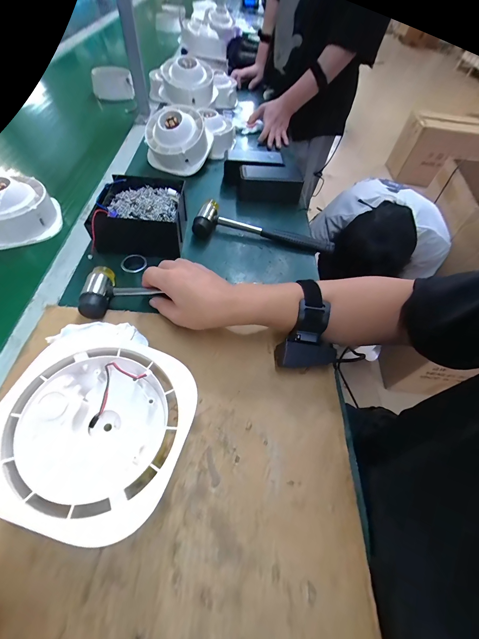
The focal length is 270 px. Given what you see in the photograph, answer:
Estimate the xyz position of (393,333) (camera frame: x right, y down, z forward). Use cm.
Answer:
(18.1, 1.7, 31.4)

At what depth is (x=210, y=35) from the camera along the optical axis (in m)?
0.89

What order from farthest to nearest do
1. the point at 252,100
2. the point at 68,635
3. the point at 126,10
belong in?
the point at 252,100 > the point at 126,10 > the point at 68,635

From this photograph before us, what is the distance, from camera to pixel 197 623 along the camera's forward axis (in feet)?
0.71

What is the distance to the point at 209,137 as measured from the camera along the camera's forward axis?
2.026 ft

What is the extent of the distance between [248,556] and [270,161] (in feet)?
2.11

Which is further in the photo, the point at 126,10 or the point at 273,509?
the point at 126,10

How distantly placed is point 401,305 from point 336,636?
30.5 centimetres

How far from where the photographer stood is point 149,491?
195mm

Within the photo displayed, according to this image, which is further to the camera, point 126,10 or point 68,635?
point 126,10

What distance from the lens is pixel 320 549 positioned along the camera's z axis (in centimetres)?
24.7

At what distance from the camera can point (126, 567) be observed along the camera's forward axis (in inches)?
9.16

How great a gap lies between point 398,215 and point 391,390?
31.61 inches

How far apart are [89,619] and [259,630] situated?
13.7 centimetres

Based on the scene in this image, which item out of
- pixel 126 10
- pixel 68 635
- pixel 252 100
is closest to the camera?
pixel 68 635

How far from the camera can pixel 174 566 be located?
23.5 centimetres

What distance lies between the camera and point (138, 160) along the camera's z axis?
62.1 centimetres

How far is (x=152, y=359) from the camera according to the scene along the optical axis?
0.786ft

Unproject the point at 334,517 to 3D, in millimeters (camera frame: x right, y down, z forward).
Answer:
(93, 194, 262)

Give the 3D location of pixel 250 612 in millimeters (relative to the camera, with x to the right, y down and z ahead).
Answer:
(10, 245, 223)

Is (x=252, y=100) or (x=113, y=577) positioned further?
(x=252, y=100)

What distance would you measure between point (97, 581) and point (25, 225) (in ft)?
1.62

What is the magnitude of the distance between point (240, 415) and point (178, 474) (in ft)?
0.29
